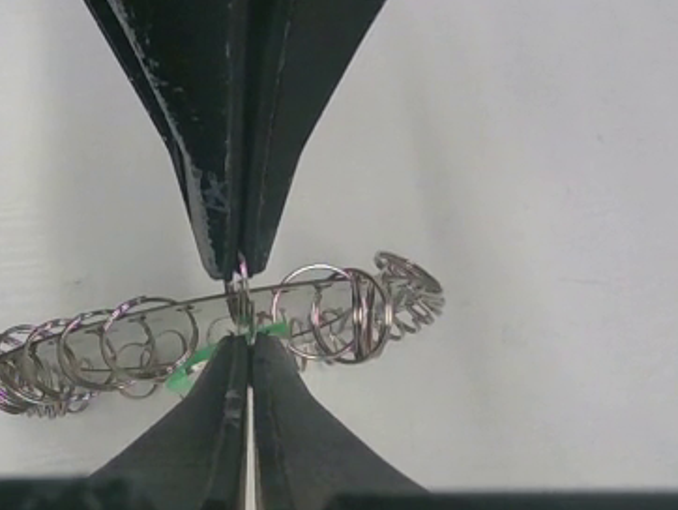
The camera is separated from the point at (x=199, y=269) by 30.3 cm.
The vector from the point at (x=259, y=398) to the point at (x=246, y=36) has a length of 5.4 cm.
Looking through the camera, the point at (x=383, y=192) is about 33.9 cm away.
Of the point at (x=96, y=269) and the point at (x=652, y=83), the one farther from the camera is the point at (x=652, y=83).
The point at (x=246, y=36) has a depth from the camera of 10.9 cm.
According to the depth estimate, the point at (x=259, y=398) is 10.9 cm from the camera.
